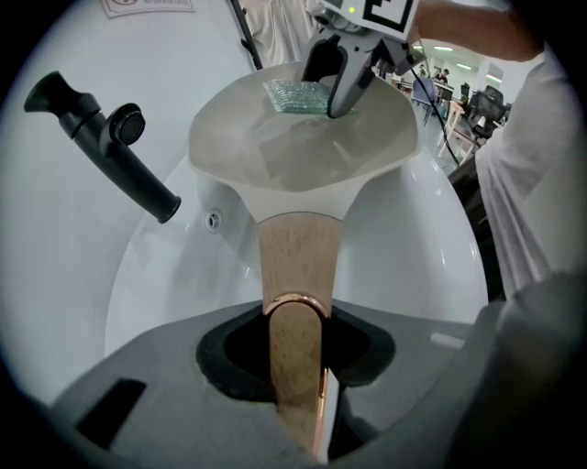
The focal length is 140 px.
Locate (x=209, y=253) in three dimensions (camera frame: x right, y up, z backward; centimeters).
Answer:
(-11.1, -2.8, -16.7)

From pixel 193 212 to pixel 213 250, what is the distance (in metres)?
0.057

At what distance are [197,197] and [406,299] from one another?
276mm

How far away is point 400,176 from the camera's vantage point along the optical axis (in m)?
0.133

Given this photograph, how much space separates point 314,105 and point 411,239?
19.0 cm

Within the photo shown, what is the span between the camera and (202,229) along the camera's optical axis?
0.159 meters

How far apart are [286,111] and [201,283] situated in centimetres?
23.3

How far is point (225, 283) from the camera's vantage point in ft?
0.606

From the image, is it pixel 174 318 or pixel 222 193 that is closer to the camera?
pixel 174 318

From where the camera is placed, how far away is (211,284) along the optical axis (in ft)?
0.537

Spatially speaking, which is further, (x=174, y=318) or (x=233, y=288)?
(x=233, y=288)

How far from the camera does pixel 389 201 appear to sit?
0.457 ft

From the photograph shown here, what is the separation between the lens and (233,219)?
200 mm

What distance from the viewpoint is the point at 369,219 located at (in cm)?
15.8

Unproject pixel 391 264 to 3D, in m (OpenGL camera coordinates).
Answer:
(0.106, -0.035, -0.131)

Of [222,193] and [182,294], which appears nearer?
[182,294]

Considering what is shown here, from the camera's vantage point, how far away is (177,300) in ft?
0.380
